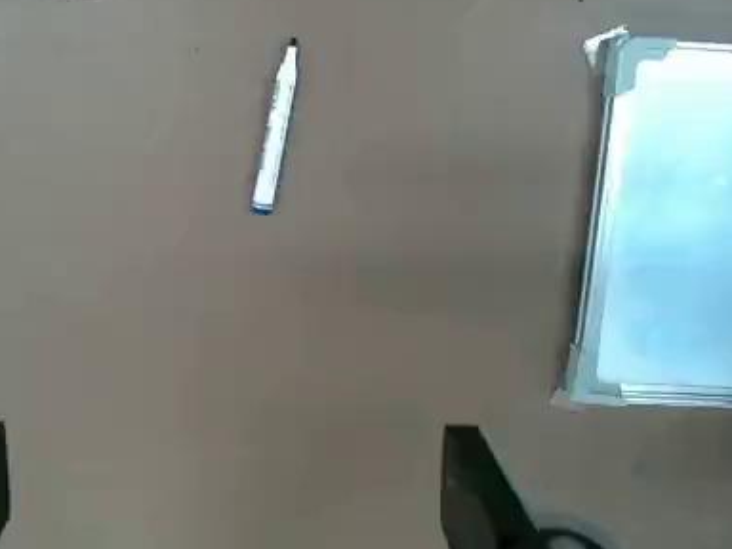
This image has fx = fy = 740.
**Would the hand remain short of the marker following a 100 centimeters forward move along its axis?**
No.

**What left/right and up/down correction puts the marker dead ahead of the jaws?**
0.5 centimeters right / 4.7 centimeters up.

